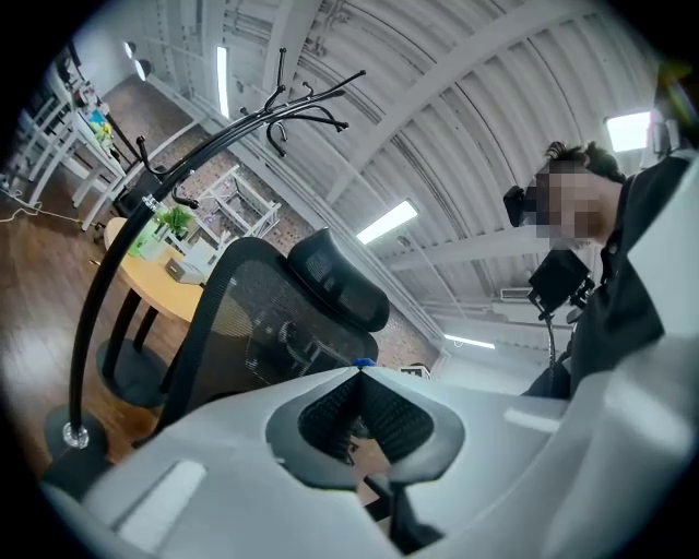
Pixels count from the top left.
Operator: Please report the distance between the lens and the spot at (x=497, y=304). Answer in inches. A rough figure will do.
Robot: Roughly 81in
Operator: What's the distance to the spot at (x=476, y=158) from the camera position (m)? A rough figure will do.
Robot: Roughly 1.15m
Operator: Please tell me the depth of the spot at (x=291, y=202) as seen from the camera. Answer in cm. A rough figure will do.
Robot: Roughly 282cm
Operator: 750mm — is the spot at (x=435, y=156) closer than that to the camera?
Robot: No
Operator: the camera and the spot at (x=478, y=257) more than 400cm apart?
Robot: No
